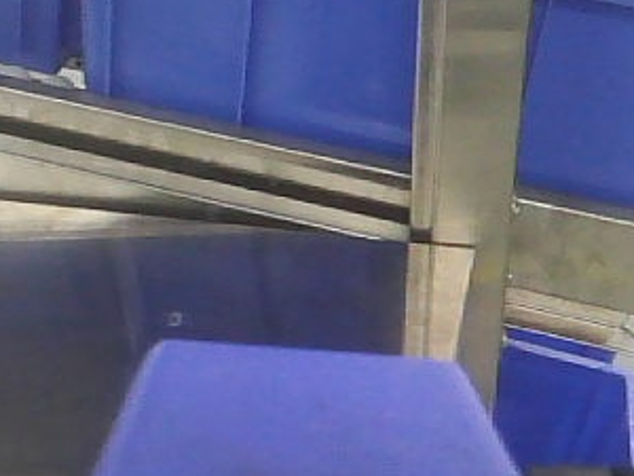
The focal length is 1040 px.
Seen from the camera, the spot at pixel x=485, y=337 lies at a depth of 26.1 inches.
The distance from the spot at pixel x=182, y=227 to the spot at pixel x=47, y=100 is 5.3 inches.
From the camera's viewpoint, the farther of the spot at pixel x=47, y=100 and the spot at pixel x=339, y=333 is the spot at pixel x=47, y=100.
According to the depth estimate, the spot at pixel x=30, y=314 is 22.8 inches from the camera.
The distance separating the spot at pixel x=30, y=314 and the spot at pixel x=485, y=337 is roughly 11.0 inches.
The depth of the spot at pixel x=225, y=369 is 4.4 inches.
